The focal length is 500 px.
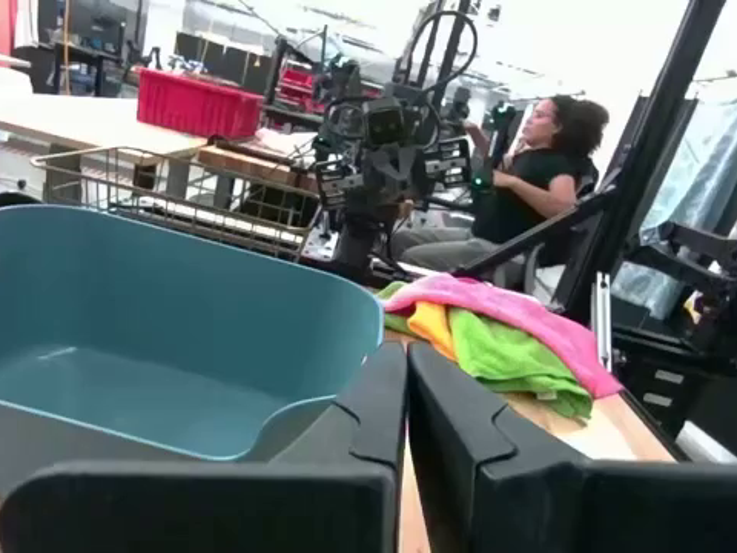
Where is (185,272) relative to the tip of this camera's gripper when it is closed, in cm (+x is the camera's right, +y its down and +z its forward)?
(-15.7, -2.3, 29.0)

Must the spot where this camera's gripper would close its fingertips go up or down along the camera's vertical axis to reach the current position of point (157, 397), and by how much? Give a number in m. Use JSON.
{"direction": "down", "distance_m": 0.074}

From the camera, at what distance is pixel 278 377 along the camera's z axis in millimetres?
414

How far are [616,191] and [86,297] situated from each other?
717 mm

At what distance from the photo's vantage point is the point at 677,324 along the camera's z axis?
10.056ft

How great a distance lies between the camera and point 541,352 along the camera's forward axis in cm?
56.6

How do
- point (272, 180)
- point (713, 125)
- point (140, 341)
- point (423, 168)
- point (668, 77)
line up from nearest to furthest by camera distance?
1. point (140, 341)
2. point (423, 168)
3. point (668, 77)
4. point (272, 180)
5. point (713, 125)

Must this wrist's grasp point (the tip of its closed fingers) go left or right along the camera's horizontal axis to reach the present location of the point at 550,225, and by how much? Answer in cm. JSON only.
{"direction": "right", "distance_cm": 26.9}

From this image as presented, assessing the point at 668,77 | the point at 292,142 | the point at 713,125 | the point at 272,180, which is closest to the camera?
the point at 668,77

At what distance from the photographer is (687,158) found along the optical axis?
11.123ft

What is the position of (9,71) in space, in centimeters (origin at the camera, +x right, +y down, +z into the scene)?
(-245.6, -140.5, 335.7)

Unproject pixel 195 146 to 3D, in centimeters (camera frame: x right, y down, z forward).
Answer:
(-62.3, -46.8, 178.6)

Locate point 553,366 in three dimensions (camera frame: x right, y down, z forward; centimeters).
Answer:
(20.7, 10.0, 55.6)

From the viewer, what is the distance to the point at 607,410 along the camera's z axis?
561mm

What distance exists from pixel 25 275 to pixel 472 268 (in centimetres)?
59.5

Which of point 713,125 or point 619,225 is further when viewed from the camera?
point 713,125

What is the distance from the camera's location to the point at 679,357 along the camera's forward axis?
819 millimetres

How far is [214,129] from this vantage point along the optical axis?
2.072 meters

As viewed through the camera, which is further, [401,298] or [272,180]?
[272,180]

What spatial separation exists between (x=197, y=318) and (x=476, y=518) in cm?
37.8

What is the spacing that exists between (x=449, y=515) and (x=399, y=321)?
1.868 ft

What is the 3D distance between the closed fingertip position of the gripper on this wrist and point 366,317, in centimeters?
25.4

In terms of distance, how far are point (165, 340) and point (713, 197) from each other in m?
3.421

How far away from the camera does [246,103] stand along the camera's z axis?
85.55 inches

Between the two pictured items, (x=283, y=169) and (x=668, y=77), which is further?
(x=283, y=169)

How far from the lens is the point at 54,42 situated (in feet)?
15.050

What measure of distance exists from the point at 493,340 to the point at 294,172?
134.9 centimetres
